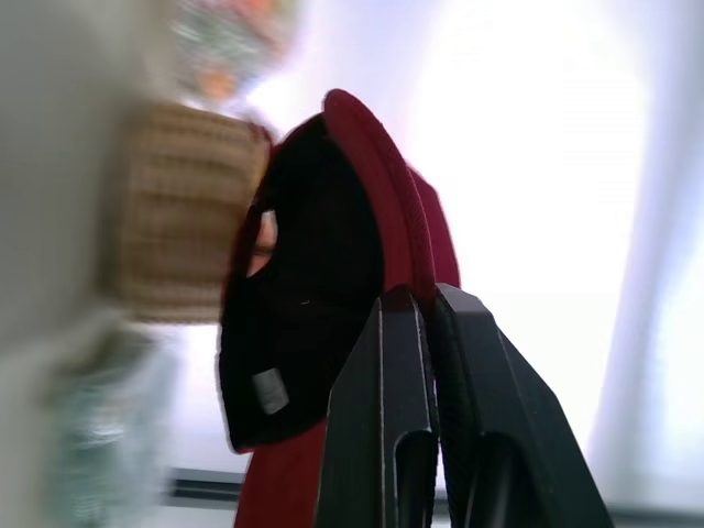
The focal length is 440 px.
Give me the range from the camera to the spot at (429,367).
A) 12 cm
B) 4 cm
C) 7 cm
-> C
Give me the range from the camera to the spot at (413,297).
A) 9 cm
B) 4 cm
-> A
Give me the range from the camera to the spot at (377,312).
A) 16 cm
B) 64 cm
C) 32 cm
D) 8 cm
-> D
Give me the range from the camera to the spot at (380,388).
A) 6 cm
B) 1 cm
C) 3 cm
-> A
